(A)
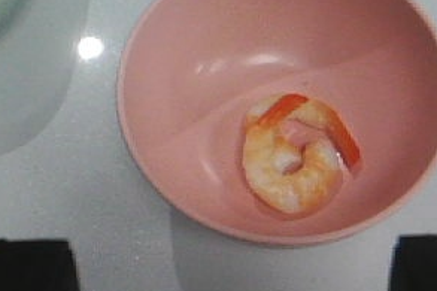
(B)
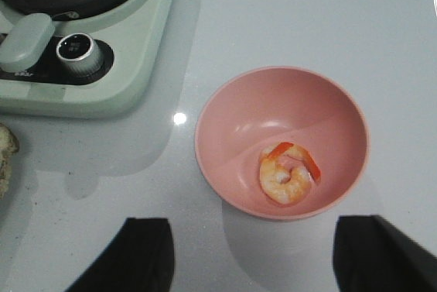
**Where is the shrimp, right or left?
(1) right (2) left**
1

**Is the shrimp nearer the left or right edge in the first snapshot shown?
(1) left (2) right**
2

